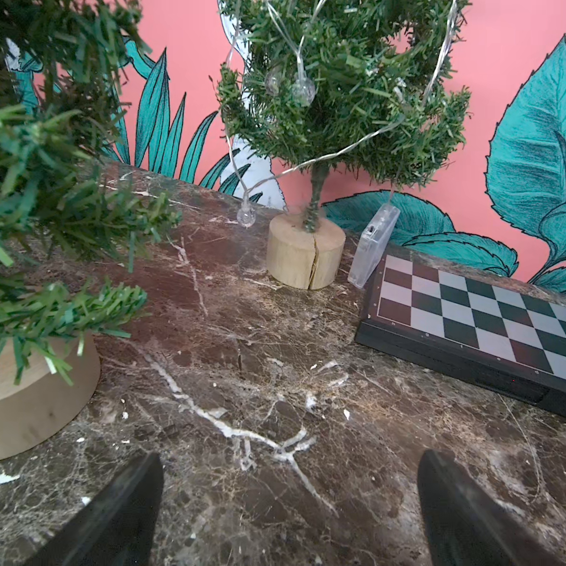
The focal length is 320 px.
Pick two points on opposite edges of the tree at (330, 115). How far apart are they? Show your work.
Physical span ~ 19.3 cm
Endpoints: (221, 115), (464, 115)
Apparent span = 464 - 221 = 243 px
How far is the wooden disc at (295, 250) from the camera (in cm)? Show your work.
Physical span ~ 8.8 cm
Endpoints: (267, 247), (341, 257)
Apparent span = sqrt((341 - 267)**2 + (257 - 247)**2) = 75 px
Distance from the camera = focal length * physical span / apparent span = 320 * 8.8 / 75 = 37.5 cm
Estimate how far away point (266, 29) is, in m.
0.214
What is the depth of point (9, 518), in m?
0.176
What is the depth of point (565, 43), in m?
0.366
